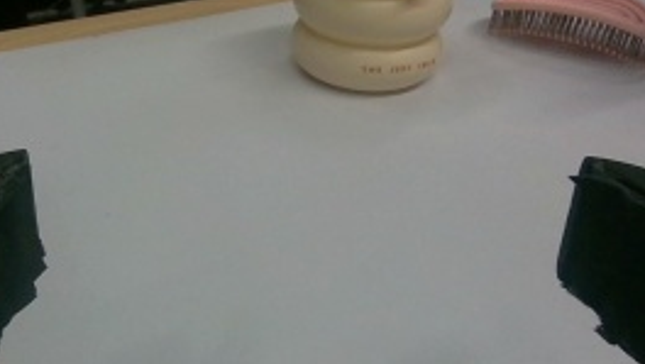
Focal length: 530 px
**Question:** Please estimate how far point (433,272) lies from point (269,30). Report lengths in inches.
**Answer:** 10.5 in

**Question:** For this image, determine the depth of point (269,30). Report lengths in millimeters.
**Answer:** 427 mm

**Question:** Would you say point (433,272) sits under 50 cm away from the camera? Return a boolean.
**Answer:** true

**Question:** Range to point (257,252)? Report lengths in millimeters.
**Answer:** 232 mm

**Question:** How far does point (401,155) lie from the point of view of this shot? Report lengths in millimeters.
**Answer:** 301 mm

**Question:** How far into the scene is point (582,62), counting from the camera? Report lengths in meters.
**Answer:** 0.418 m

